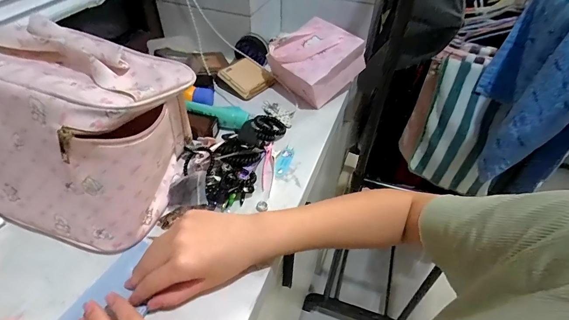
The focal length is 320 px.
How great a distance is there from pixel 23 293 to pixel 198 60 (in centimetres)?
44.4

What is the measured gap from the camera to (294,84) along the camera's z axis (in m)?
0.551

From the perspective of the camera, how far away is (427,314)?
1.205 meters

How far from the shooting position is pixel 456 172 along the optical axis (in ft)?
3.068

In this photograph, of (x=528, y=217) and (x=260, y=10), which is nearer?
(x=528, y=217)

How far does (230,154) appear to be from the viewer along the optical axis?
42.3 cm

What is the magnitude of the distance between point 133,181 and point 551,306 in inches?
13.31

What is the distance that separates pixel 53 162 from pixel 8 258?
139 millimetres

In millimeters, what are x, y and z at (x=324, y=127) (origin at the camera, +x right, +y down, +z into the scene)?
(67, -54, 546)

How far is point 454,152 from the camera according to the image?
0.912m

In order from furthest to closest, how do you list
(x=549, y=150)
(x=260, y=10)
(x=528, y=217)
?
(x=260, y=10)
(x=549, y=150)
(x=528, y=217)

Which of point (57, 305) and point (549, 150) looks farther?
point (549, 150)

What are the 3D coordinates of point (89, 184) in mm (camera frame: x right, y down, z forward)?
(-183, 23, 305)

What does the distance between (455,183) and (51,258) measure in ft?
3.135

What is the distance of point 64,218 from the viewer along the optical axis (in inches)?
13.43

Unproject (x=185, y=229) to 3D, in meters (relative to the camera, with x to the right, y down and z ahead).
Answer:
(-0.092, 0.065, 0.303)

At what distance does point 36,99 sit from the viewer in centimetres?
27.9

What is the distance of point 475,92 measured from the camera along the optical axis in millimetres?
777

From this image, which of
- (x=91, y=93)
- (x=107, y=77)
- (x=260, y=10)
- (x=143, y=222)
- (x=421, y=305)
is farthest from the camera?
(x=421, y=305)

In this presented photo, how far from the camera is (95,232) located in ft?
1.107

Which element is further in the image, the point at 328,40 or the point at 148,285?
the point at 328,40

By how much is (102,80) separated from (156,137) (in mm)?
76

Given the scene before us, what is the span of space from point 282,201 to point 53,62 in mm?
304
